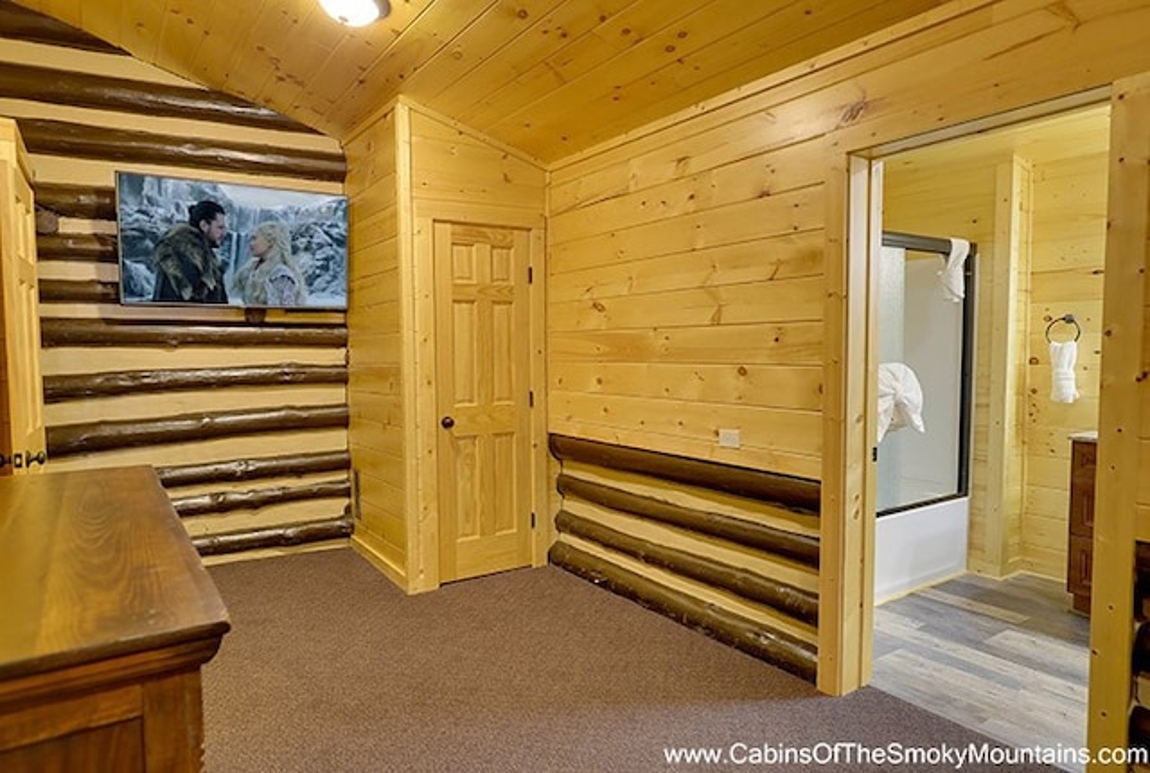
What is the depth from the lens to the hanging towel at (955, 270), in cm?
426.2
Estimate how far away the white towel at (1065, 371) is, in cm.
408.6
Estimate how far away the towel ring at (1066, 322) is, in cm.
418.8
